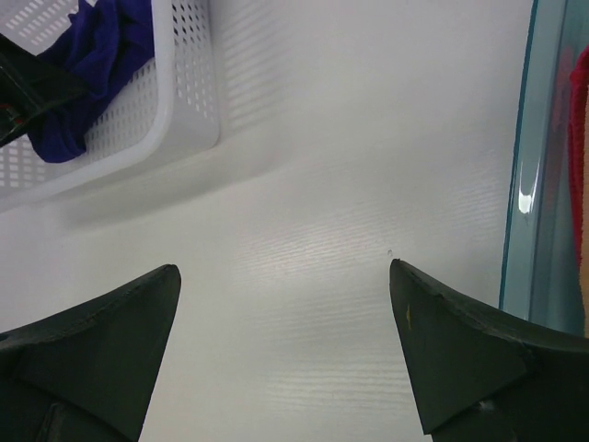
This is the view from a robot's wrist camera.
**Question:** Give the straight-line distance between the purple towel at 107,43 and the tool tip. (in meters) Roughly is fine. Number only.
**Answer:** 0.35

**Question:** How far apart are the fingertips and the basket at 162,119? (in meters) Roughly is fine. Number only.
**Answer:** 0.15

